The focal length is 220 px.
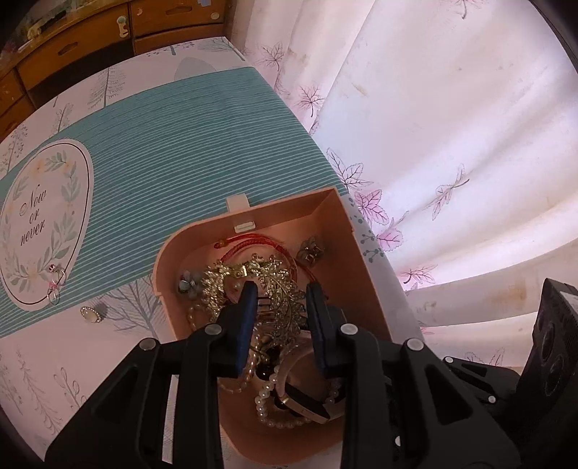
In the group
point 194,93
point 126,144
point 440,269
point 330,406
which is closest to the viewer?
point 330,406

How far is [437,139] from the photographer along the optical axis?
0.726 feet

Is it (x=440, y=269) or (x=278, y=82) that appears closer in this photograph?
(x=440, y=269)

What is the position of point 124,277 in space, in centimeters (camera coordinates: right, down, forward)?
(-12.9, 4.1, 14.3)

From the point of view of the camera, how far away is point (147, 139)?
18.6cm

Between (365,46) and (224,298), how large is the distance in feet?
1.02

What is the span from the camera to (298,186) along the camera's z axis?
8.23 inches

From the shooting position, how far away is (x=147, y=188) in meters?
0.17

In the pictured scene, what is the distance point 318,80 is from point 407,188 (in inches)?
11.30

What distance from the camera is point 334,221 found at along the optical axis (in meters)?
0.16

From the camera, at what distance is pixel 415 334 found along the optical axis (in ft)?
0.61

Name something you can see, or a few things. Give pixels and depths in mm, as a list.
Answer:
- gold hairpiece (278, 288): 158 mm
- pink box (365, 274): 145 mm

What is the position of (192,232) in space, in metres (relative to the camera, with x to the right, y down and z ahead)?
(-0.056, 0.004, 0.129)

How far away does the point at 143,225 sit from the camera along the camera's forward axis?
0.526 feet

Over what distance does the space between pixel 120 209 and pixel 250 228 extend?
123 millimetres

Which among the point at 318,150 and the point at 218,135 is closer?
the point at 218,135

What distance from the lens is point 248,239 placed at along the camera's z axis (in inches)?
6.83

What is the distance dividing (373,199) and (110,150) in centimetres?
42.5
